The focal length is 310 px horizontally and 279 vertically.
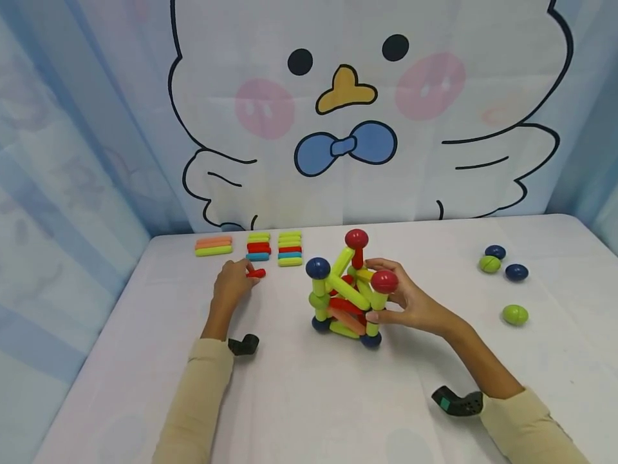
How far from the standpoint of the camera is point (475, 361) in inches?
16.38

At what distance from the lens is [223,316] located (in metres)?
0.501

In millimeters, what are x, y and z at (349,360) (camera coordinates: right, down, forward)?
(66, 232, 518)

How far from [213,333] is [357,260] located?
26.0 centimetres

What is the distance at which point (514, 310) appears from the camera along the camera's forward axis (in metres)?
0.542

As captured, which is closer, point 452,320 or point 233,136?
point 452,320

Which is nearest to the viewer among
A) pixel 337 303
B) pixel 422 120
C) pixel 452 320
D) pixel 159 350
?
pixel 452 320

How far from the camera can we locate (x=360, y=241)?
1.567 ft

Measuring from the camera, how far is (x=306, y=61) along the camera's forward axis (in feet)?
1.664

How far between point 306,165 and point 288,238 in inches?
7.68

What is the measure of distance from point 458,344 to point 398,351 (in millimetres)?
114

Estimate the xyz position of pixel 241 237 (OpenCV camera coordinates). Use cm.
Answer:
(-16.4, 1.4, 74.4)

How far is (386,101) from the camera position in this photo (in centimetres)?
59.3

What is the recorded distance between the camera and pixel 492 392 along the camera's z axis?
1.324 ft

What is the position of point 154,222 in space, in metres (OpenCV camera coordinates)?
(-0.414, -0.028, 0.800)

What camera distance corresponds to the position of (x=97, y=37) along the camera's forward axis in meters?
0.467

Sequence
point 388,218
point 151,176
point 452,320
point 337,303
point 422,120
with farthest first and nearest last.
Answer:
point 388,218 → point 151,176 → point 422,120 → point 337,303 → point 452,320

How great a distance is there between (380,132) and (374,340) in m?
0.432

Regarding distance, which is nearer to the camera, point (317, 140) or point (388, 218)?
point (317, 140)

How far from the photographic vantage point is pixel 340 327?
539mm

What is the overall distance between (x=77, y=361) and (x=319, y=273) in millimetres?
461

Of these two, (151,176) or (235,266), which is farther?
(151,176)

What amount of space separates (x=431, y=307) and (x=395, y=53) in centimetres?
44.3
